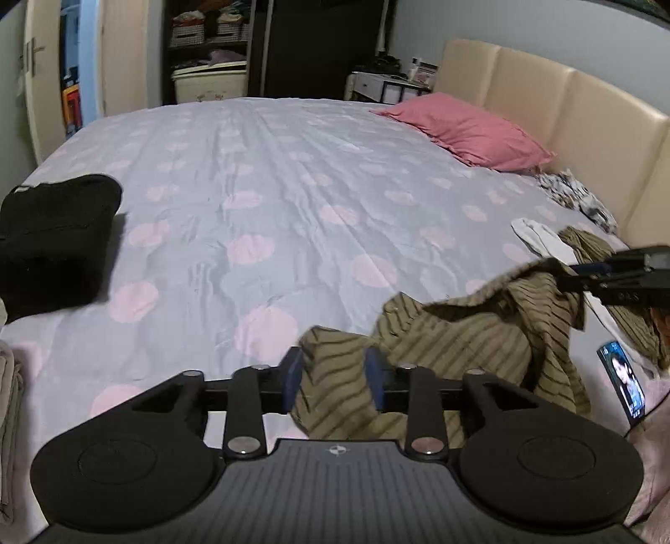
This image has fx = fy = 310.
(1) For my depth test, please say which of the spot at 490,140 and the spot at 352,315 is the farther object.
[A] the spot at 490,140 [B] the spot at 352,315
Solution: A
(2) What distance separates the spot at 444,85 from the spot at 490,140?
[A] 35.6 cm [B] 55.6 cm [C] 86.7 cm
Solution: C
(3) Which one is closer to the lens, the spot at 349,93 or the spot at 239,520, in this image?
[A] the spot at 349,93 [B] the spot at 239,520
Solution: B
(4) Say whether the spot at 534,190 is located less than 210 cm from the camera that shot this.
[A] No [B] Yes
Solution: B
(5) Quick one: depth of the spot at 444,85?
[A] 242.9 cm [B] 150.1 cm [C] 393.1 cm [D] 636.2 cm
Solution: B
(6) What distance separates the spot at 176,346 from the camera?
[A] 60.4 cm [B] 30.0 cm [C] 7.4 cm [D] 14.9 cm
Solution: B
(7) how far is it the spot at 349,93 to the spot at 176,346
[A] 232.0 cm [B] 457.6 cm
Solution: A
